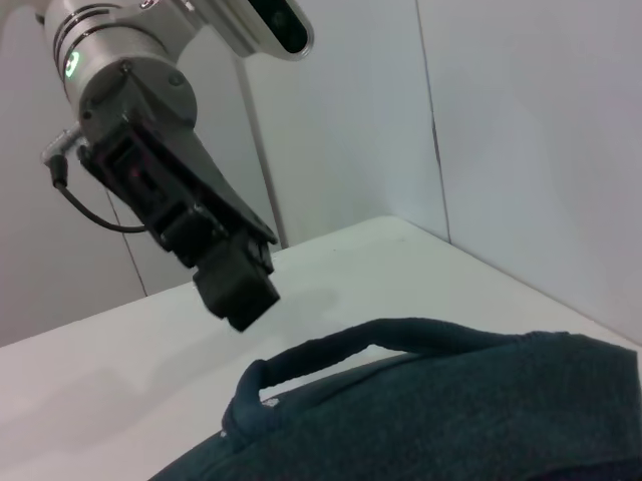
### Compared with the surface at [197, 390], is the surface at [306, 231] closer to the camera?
no

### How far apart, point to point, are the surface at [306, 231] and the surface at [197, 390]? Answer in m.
around 0.69 meters

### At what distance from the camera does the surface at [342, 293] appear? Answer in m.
around 0.71 meters

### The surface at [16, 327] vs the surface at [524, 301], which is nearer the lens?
the surface at [524, 301]

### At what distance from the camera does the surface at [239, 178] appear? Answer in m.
around 1.40 meters

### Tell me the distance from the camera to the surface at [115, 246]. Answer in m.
around 1.44 meters

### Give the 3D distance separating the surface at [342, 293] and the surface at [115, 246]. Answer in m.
around 0.90 meters

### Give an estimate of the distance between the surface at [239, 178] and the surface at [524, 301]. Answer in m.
around 0.91 meters

